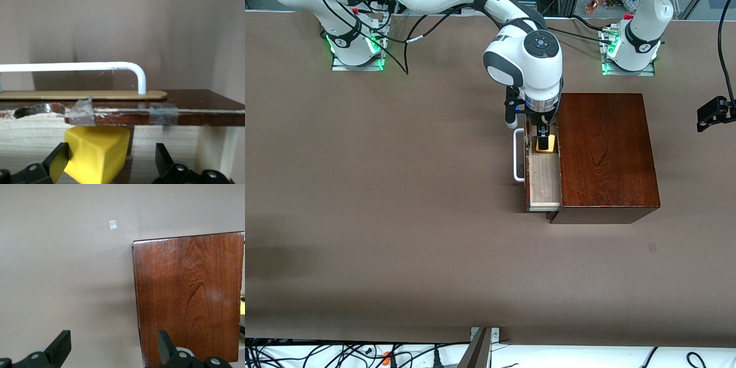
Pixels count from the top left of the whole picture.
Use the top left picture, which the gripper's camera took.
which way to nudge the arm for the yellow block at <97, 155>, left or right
left
